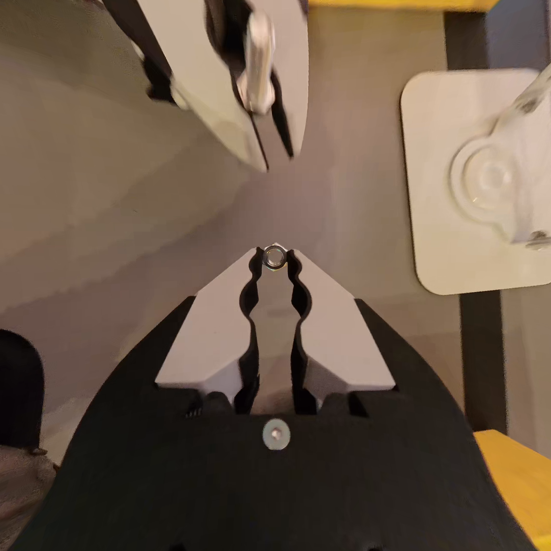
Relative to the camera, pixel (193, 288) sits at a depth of 225 millimeters.
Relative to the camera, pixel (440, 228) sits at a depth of 239 millimeters.
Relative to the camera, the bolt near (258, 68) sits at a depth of 89 millimeters.
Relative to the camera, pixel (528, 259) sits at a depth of 246 millimeters.
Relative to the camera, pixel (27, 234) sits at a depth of 214 millimeters.
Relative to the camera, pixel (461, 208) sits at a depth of 238 millimeters.
